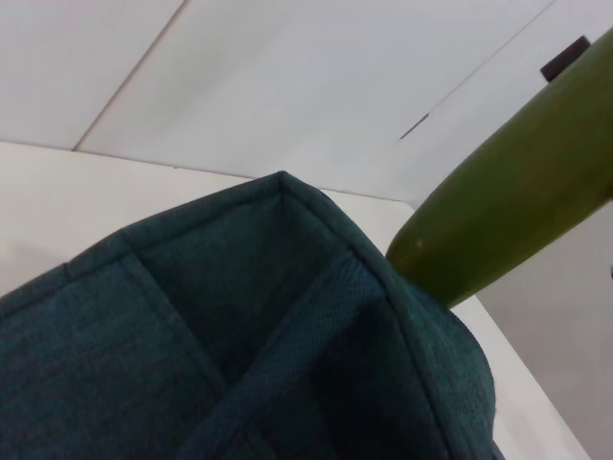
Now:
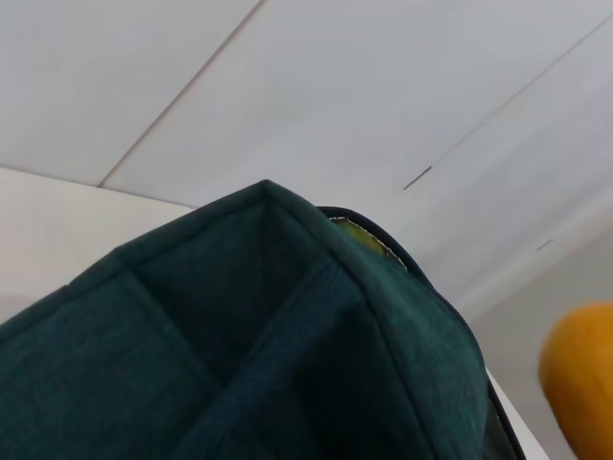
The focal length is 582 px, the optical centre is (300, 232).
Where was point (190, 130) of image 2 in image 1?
[163, 89]
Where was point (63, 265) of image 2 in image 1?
[36, 235]
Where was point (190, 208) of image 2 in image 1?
[175, 170]
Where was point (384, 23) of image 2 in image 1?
out of view
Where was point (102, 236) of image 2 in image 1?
[77, 202]
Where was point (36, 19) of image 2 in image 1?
out of view
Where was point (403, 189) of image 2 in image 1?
[398, 140]
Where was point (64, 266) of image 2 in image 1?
[37, 236]
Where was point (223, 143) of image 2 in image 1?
[201, 101]
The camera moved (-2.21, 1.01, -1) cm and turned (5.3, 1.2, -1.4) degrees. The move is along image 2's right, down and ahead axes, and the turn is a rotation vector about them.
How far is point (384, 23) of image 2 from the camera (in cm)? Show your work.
Match in image 1: out of view, so can't triangulate
Depth ≈ 44.2 cm
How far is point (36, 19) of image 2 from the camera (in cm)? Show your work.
Match in image 1: out of view, so can't triangulate
Depth ≈ 30.7 cm
